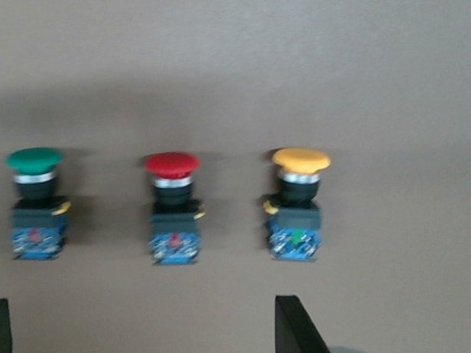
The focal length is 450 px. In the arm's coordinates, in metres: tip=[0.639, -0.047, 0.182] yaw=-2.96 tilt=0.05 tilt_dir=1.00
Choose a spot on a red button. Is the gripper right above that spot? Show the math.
Red button: at (167, 165)
Spot straight below the gripper: (162, 190)
Error right in the picture ≈ 0.003 m
Error up in the picture ≈ 0.018 m
Picture right, in the arm's axes = (cos(yaw), sin(yaw)) = (cos(-2.96), sin(-2.96)) = (-0.984, -0.181)
Picture up, in the arm's axes = (-sin(yaw), cos(yaw)) = (0.181, -0.984)
Move = error right × picture right + error up × picture up = 0.003 × (-0.984, -0.181) + 0.018 × (0.181, -0.984) = (0.000, -0.018) m
New position = tip + move = (0.639, -0.047) + (0.000, -0.018) = (0.639, -0.065) m
Length of the move = √(0.000² + (-0.018)²) = 0.018 m
Lined up (within 0.02 m)? 0.018 < 0.02, so yes
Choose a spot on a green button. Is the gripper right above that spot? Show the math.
Green button: at (34, 161)
Spot straight below the gripper: (162, 190)
Error right in the picture ≈ -0.092 m
Error up in the picture ≈ 0.022 m
Picture right, in the arm's axes = (cos(yaw), sin(yaw)) = (cos(-2.96), sin(-2.96)) = (-0.984, -0.181)
Picture up, in the arm's axes = (-sin(yaw), cos(yaw)) = (0.181, -0.984)
Move = error right × picture right + error up × picture up = -0.092 × (-0.984, -0.181) + 0.022 × (0.181, -0.984) = (0.095, -0.005) m
New position = tip + move = (0.639, -0.047) + (0.095, -0.005) = (0.734, -0.052) m
Length of the move = √(0.095² + (-0.005)²) = 0.095 m
Lined up (within 0.02 m)? 0.095 ≥ 0.02, so no
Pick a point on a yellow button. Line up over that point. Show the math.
Yellow button: at (297, 161)
Spot straight below the gripper: (162, 190)
Error right in the picture ≈ 0.095 m
Error up in the picture ≈ 0.019 m
Picture right, in the arm's axes = (cos(yaw), sin(yaw)) = (cos(-2.96), sin(-2.96)) = (-0.984, -0.181)
Picture up, in the arm's axes = (-sin(yaw), cos(yaw)) = (0.181, -0.984)
Move = error right × picture right + error up × picture up = 0.095 × (-0.984, -0.181) + 0.019 × (0.181, -0.984) = (-0.090, -0.036) m
New position = tip + move = (0.639, -0.047) + (-0.090, -0.036) = (0.549, -0.083) m
Length of the move = √((-0.090)² + (-0.036)²) = 0.097 m
Lined up to begin with (within 0.02 m)? 0.097 ≥ 0.02, so no
